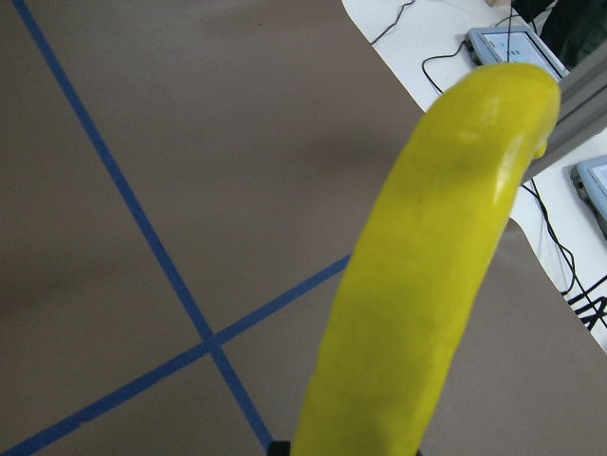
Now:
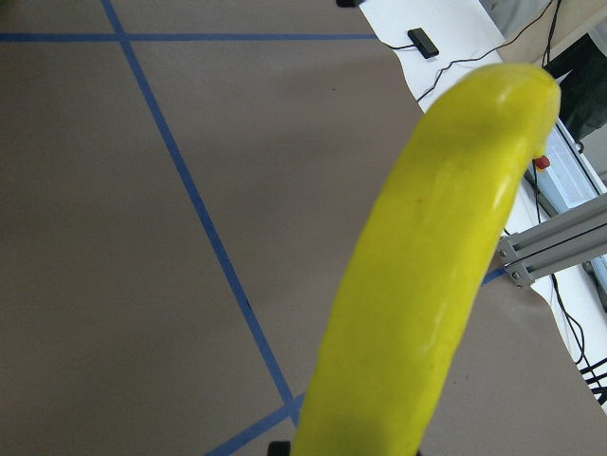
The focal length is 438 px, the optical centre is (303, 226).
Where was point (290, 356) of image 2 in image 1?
[206, 292]
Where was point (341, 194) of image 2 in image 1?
[269, 127]
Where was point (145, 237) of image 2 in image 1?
[36, 183]
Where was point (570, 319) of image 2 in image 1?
[562, 248]
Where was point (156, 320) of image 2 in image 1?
[49, 263]
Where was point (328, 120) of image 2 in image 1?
[253, 54]
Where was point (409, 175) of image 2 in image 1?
moved
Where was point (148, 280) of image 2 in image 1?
[39, 225]
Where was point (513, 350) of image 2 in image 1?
hidden
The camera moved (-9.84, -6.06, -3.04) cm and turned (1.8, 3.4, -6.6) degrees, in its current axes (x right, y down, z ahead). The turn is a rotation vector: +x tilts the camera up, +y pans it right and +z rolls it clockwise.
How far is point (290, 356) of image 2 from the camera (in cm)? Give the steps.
In image 1: (206, 292)
Lens distortion: small
Corrected for the turn = (206, 292) rotated by (-1.8, -3.4, 6.6) degrees = (170, 294)
Parallax in x = 170 - 290 = -120 px
Pixels from centre = 170 - 303 = -133 px
Depth = (focal length * move right - pixels from centre * move ahead) / parallax = (438 * (-9.84) - (-133) * (-3.04)) / (-120) = (-4309.92 - 404.32) / (-120) = -4714.24 / (-120) = 39.3 cm
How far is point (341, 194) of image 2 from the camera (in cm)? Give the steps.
In image 1: (269, 127)
Lens distortion: small
Corrected for the turn = (269, 127) rotated by (-1.8, -3.4, 6.6) degrees = (254, 136)
Parallax in x = 254 - 341 = -87 px
Pixels from centre = 254 - 303 = -49 px
Depth = (focal length * move right - pixels from centre * move ahead) / parallax = (438 * (-9.84) - (-49) * (-3.04)) / (-87) = (-4309.92 - 148.96) / (-87) = -4458.88 / (-87) = 51.3 cm
